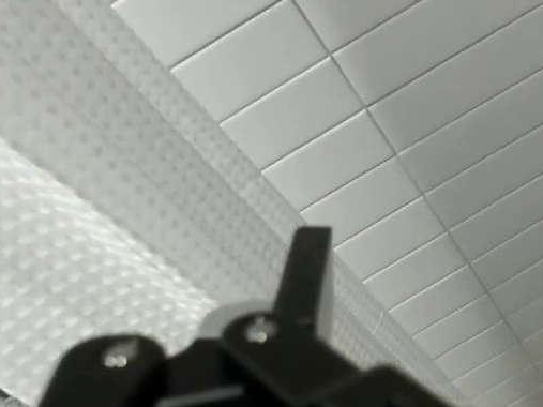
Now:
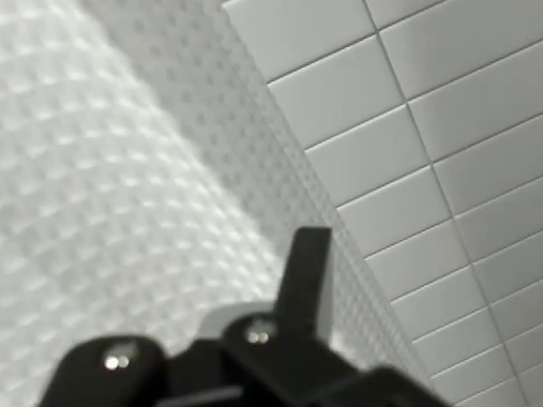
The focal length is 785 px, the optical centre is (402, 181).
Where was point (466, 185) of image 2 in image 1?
[405, 124]
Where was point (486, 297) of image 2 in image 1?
[446, 223]
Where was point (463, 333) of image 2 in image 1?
[430, 258]
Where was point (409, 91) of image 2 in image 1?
[332, 44]
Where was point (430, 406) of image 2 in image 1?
on the gripper
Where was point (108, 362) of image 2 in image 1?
on the gripper
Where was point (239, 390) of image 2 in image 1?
on the gripper
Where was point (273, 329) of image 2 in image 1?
on the gripper
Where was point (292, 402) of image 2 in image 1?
on the gripper
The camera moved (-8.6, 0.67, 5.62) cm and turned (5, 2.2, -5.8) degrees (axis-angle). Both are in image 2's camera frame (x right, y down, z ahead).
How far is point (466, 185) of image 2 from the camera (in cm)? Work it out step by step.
In image 1: (405, 124)
Lens distortion: small
Without the rotation = (405, 124) rotated by (-5, -2.2, 5.8) degrees = (377, 192)
Disparity in x = 377 - 466 = -89 px
Pixels from centre = 377 - 402 = -25 px
Depth = (focal length * move right - pixels from centre * move ahead) / disparity = (785 * (-8.6) - (-25) * 5.62) / (-89) = (-6751 - (-140.5)) / (-89) = -6610.5 / (-89) = 74.3 cm
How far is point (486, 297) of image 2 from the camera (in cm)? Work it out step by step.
In image 1: (446, 223)
Lens distortion: small
Without the rotation = (446, 223) rotated by (-5, -2.2, 5.8) degrees = (408, 295)
Disparity in x = 408 - 486 = -78 px
Pixels from centre = 408 - 402 = 6 px
Depth = (focal length * move right - pixels from centre * move ahead) / disparity = (785 * (-8.6) - 6 * 5.62) / (-78) = (-6751 - 33.72) / (-78) = -6784.72 / (-78) = 87.0 cm
